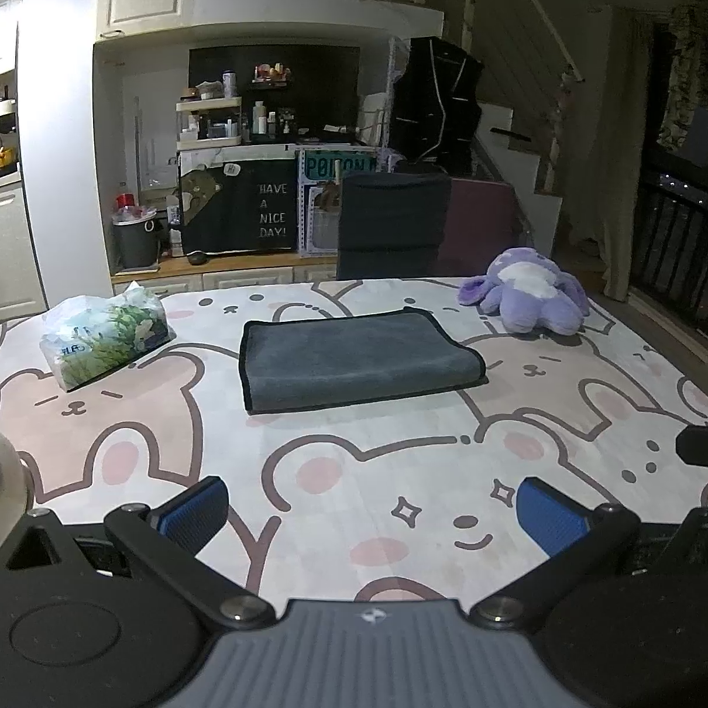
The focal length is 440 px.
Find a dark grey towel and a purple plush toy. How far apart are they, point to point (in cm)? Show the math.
Dark grey towel: pixel (300, 365), depth ≈ 54.6 cm
Purple plush toy: pixel (524, 286), depth ≈ 68.7 cm
Difference in the image plane ≈ 37.1 cm
Depth difference = 68.7 - 54.6 = 14.1 cm
Total distance = sqrt(difference in the image plane^2 + depth difference^2) = sqrt(37.1^2 + 14.1^2) = 39.7 cm
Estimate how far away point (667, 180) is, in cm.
227.4
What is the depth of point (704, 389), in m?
1.940
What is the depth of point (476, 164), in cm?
214.3
